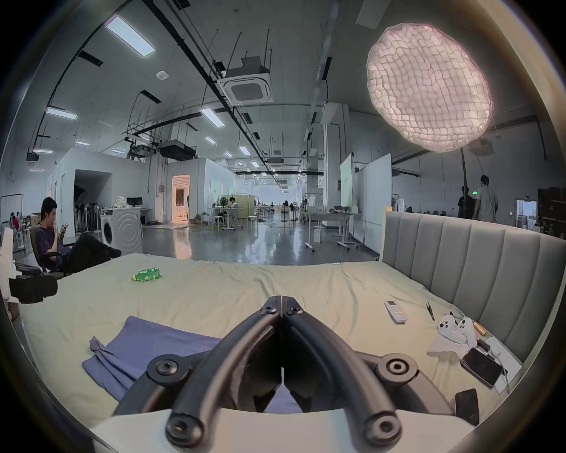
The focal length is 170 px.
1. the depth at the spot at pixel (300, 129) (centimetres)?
around 694.7 cm
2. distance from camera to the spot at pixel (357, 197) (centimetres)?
around 387.4 cm
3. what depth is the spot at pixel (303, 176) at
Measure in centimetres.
around 749.9 cm
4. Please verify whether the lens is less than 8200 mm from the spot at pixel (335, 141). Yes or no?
yes
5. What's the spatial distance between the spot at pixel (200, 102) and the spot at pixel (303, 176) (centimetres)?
around 533.5 cm
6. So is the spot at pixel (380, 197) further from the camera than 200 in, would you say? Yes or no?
no
